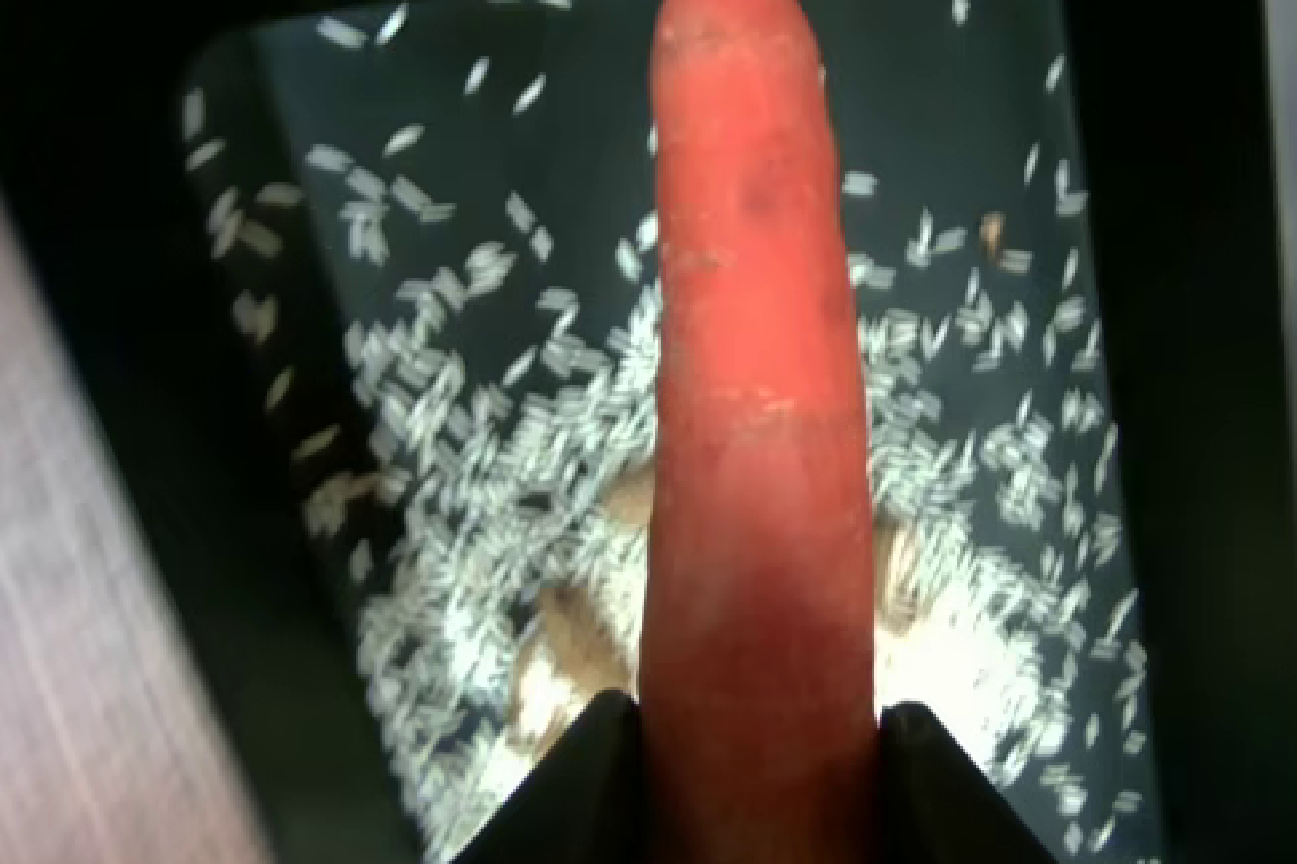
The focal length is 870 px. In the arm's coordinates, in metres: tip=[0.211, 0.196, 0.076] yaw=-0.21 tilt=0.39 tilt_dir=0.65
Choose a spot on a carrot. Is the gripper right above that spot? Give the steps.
Carrot: pixel (755, 637)
Going straight down, the gripper lands at: (753, 738)
Offset right in the picture ~ -0.002 m
Offset up in the picture ~ 0.016 m
Picture right, in the arm's axes = (cos(yaw), sin(yaw)) = (cos(-0.21), sin(-0.21)) = (0.978, -0.208)
Picture up, in the arm's axes = (-sin(yaw), cos(yaw)) = (0.208, 0.978)
Move = offset right * picture right + offset up * picture up = -0.002 * (0.978, -0.208) + 0.016 * (0.208, 0.978) = (0.001, 0.016) m
New position = tip + move = (0.211, 0.196) + (0.001, 0.016) = (0.212, 0.212) m
Distance to move = sqrt(0.001**2 + 0.016**2) = 0.016 m
Lined up (within 0.02 m)? 0.016 < 0.02, so yes
